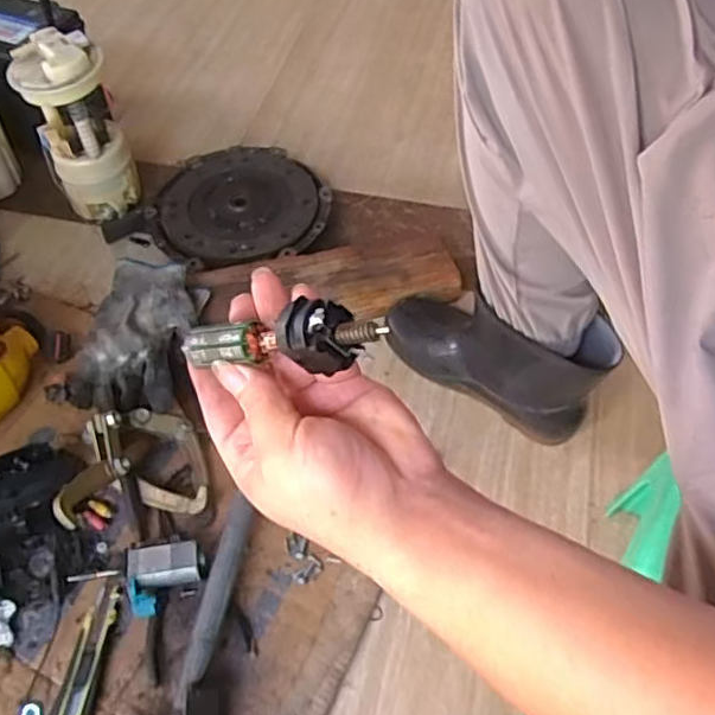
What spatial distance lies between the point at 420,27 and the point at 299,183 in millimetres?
485

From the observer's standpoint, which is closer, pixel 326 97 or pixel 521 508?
pixel 521 508

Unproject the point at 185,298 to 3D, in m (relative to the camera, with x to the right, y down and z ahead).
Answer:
(-0.201, -0.070, 0.814)

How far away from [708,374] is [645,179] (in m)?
0.118

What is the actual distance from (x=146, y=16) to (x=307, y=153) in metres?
0.603

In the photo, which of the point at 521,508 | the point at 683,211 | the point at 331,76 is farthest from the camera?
the point at 331,76

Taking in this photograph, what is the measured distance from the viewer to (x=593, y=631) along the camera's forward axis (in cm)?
26.7

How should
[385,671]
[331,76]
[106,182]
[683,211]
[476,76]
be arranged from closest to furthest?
[683,211]
[476,76]
[385,671]
[106,182]
[331,76]

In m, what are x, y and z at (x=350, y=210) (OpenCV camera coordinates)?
(-0.011, -0.213, 1.018)

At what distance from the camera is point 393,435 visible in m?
0.325

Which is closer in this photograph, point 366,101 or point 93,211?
point 93,211

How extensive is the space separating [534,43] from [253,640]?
0.553m

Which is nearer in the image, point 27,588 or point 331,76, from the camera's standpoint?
point 27,588

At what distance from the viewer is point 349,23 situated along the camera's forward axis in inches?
51.54

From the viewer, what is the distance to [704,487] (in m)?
0.386

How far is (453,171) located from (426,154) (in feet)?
0.177

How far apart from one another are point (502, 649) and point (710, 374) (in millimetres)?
201

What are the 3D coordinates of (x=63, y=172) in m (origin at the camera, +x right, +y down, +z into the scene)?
(-0.416, -0.262, 0.963)

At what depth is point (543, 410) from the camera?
748 mm

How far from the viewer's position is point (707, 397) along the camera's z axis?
39.4 centimetres

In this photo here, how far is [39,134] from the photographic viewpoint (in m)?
0.945

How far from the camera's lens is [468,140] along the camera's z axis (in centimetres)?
55.4

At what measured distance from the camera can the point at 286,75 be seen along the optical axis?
1.219 m
